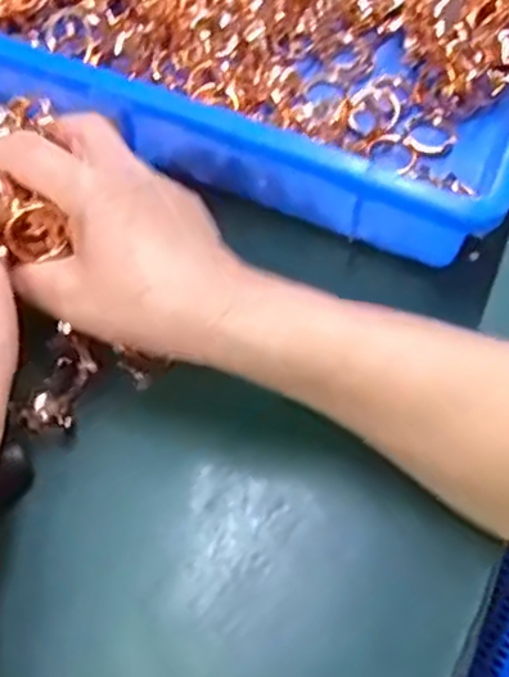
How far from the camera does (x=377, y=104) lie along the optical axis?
43.9cm

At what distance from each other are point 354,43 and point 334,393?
0.793 feet

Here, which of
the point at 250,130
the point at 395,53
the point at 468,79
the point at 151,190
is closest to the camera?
the point at 151,190

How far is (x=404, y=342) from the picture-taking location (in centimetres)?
30.5

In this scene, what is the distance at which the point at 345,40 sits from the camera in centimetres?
45.6

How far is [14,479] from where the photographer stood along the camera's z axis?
1.124ft

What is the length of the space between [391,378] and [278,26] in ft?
0.824

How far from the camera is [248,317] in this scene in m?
0.301

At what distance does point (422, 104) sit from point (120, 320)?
0.235 meters

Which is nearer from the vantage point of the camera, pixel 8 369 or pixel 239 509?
pixel 8 369

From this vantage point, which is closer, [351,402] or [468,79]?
[351,402]

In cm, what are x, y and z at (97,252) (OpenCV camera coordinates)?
(-6.2, -3.4, 31.2)

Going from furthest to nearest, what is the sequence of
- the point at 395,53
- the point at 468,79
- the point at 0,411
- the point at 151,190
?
the point at 395,53 > the point at 468,79 > the point at 151,190 > the point at 0,411

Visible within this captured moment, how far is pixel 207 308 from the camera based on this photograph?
1.002ft

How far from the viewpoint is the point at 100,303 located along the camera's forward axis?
0.312 meters

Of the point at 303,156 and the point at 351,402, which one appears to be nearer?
the point at 351,402

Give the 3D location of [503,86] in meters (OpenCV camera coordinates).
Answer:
(0.135, -0.137, 0.443)

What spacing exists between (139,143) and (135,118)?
0.058 ft

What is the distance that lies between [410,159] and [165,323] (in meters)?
0.187

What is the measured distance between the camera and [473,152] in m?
0.429

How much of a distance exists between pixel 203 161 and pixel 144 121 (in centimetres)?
3.6

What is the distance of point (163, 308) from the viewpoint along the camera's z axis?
30.9 centimetres

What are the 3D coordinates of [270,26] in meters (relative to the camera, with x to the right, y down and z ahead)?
(0.009, -0.178, 0.454)
